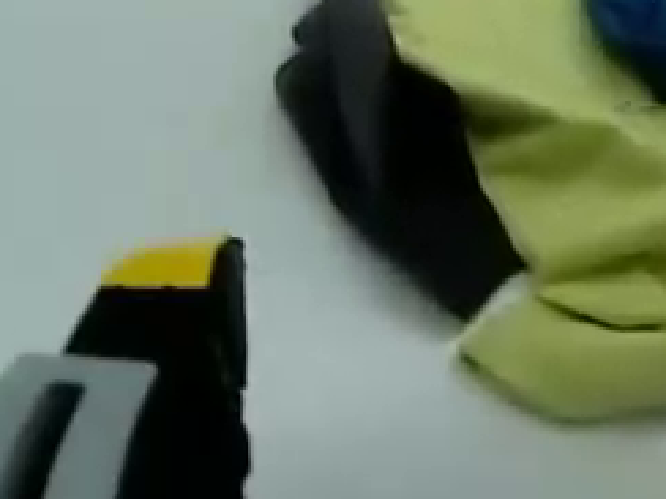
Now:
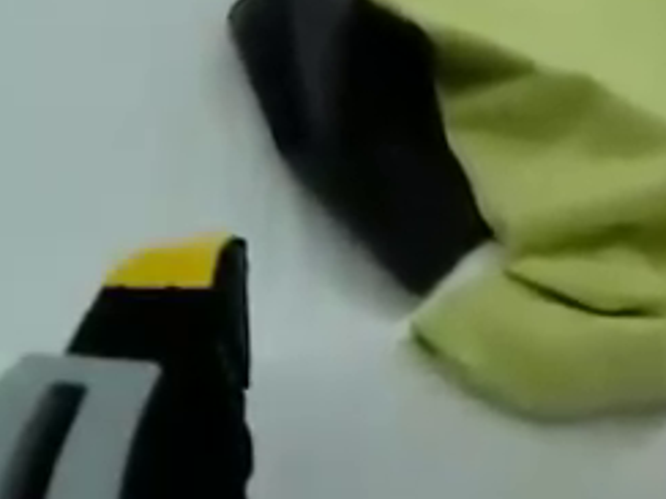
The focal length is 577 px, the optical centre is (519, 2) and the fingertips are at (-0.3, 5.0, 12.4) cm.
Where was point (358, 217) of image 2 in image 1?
[405, 255]
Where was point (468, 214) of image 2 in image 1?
[502, 248]
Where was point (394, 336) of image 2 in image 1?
[444, 358]
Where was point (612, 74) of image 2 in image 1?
[623, 119]
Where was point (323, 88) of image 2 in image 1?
[367, 143]
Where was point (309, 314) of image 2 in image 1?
[363, 341]
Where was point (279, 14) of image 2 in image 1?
[323, 78]
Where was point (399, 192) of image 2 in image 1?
[441, 231]
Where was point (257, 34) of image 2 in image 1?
[304, 96]
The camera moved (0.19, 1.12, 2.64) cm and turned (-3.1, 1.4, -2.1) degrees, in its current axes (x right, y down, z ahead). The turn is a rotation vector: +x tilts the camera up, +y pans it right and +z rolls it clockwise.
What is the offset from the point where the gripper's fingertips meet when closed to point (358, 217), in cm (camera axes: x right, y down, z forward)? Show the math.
Match in image 1: (405, 255)
Lens distortion: significant, but it mostly cancels in the depth
Corrected for the turn = (405, 255) rotated by (3.1, -1.4, 2.1) degrees = (384, 215)
Parallax in x = 384 - 358 = 26 px
Pixels from centre = 384 - 519 = -135 px
Depth = (focal length · move right - pixels from centre · move ahead) / parallax = (577 · 0.19 - (-135) · 2.64) / 26 = (109.63 - (-356.4)) / 26 = 466.03 / 26 = 17.9 cm
Right of the camera ≈ -5.4 cm
Down from the camera ≈ 7.2 cm
Offset = (right, down, depth) - fingertips = (-5.4, 7.2, 17.9) - (-0.3, 5.0, 12.4) = (-5.1, 2.2, 5.5) cm
Between the fingers? no
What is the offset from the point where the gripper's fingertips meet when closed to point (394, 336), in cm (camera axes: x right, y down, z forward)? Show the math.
Match in image 1: (444, 358)
Lens distortion: too large to triangulate
Estimated depth ≈ 14.9 cm
Right of the camera ≈ -3.8 cm
Down from the camera ≈ 10.0 cm
Offset = (right, down, depth) - fingertips = (-3.8, 10.0, 14.9) - (-0.3, 5.0, 12.4) = (-3.5, 5.0, 2.5) cm
Between the fingers? no
